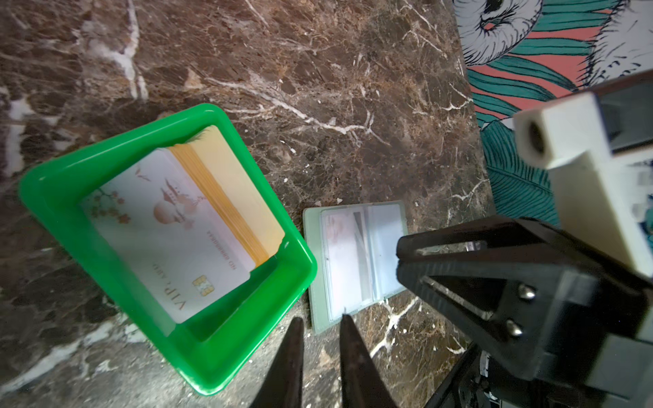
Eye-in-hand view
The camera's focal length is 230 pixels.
Operator: Compared with the card holder at (353, 254), is the gripper farther left? Yes or no?
Robot: yes
Operator: up or down in the image to move the gripper toward the green tray at (247, 353)?
Robot: down
Operator: Which direction on screen, down or up, brings the green tray at (247, 353) to the card holder at (353, 254)?
Robot: up
Operator: Is the card holder at (353, 254) to the left or right of the green tray at (247, 353) in the image?
Robot: right
Operator: Tell me: is the card holder at (353, 254) closer to or farther from the camera than the green tray at (247, 353)?
Robot: farther
